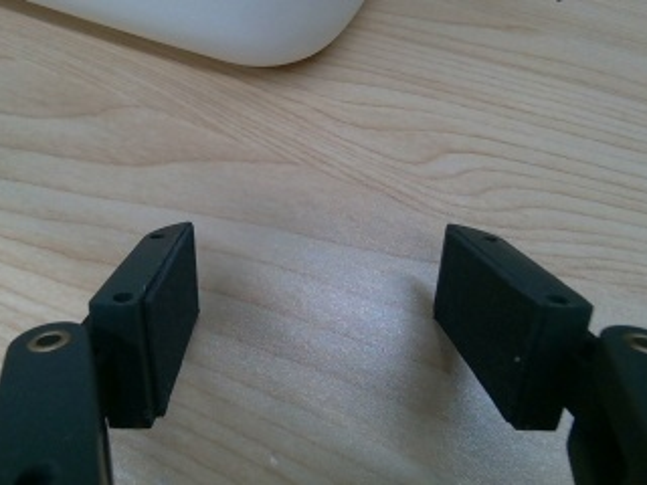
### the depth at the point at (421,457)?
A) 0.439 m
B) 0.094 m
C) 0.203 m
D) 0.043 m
B

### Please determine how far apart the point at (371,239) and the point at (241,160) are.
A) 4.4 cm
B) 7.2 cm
A

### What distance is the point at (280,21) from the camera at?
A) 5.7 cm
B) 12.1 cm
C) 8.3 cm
B

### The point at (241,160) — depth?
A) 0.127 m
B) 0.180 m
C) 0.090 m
A

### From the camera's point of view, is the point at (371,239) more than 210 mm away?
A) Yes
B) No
B

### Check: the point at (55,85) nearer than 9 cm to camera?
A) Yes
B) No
B

